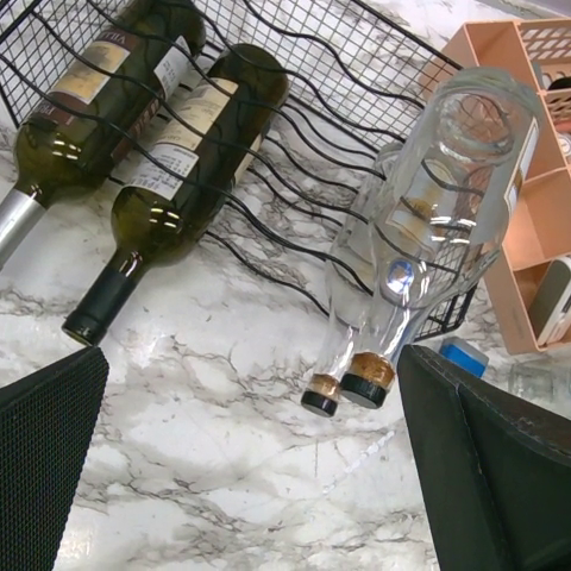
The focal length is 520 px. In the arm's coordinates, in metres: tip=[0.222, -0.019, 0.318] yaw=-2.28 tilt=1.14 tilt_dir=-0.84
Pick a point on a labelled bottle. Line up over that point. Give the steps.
Labelled bottle: pixel (451, 187)
Going straight down, the gripper lands at: (171, 400)
Gap right in the image ≈ 0.163 m
Gap up in the image ≈ 0.131 m
Image right, in the arm's axes = (cos(yaw), sin(yaw)) = (cos(-2.28), sin(-2.28)) = (-0.651, -0.759)
Image up, in the arm's axes = (-sin(yaw), cos(yaw)) = (0.759, -0.651)
Move = gap right × image right + gap up × image up = 0.163 × (-0.651, -0.759) + 0.131 × (0.759, -0.651) = (-0.007, -0.209) m
Target = tip + move = (0.222, -0.019) + (-0.007, -0.209) = (0.215, -0.228) m
Length of the move = √((-0.007)² + (-0.209)²) = 0.209 m
Lined up to begin with (within 0.02 m)? 0.209 ≥ 0.02, so no
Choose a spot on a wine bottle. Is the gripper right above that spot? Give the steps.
Wine bottle: pixel (69, 149)
Going straight down, the gripper lands at: (171, 400)
Gap right in the image ≈ -0.089 m
Gap up in the image ≈ 0.182 m
Image right, in the arm's axes = (cos(yaw), sin(yaw)) = (cos(-2.28), sin(-2.28)) = (-0.651, -0.759)
Image up, in the arm's axes = (-sin(yaw), cos(yaw)) = (0.759, -0.651)
Move = gap right × image right + gap up × image up = -0.089 × (-0.651, -0.759) + 0.182 × (0.759, -0.651) = (0.196, -0.051) m
Target = tip + move = (0.222, -0.019) + (0.196, -0.051) = (0.418, -0.070) m
Length of the move = √(0.196² + (-0.051)²) = 0.203 m
Lined up (within 0.02 m)? 0.203 ≥ 0.02, so no
